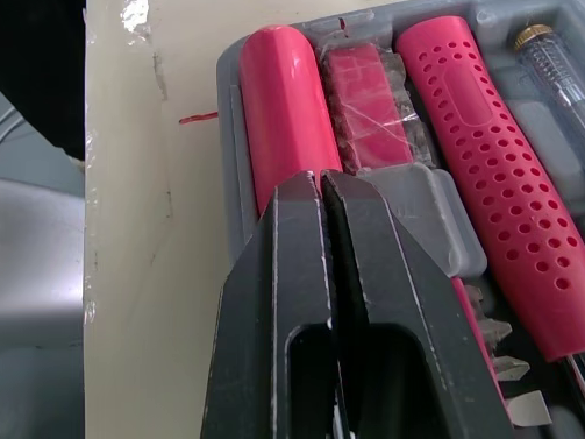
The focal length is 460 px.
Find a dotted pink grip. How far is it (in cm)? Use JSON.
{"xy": [506, 195], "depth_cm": 11.0}
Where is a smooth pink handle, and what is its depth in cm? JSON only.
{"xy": [284, 114], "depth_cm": 11.4}
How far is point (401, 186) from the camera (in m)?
0.11
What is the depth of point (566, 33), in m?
0.13
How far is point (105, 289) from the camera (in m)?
0.14
